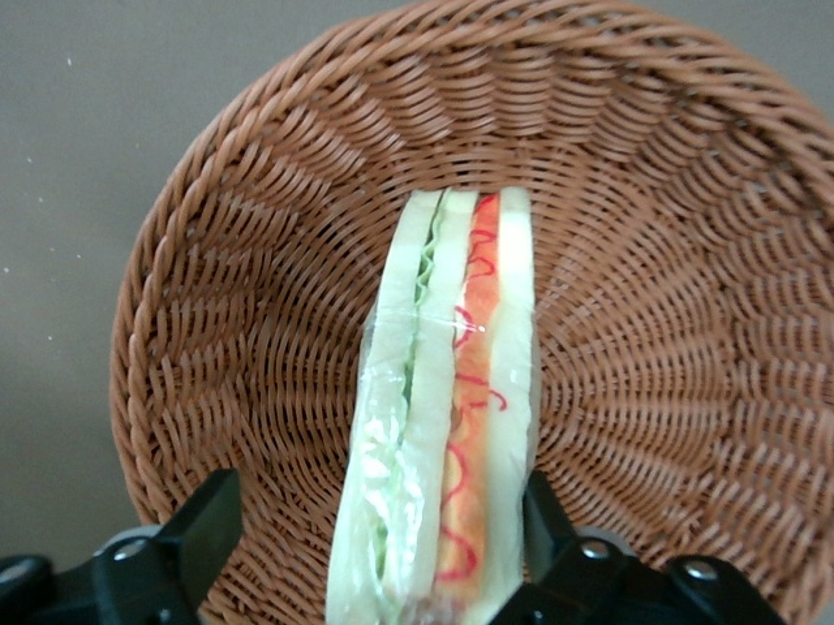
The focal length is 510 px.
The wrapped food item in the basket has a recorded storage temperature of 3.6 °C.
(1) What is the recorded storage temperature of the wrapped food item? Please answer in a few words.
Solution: 3.6 °C
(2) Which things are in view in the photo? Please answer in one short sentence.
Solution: A wrapped sandwich, a brown wicker basket, a grey surface and two black gripper fingers are in view.
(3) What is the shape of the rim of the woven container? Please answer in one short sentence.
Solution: The rim of the woven container is round.
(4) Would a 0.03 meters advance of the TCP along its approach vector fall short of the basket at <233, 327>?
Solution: Yes.
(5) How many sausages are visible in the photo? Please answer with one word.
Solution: One
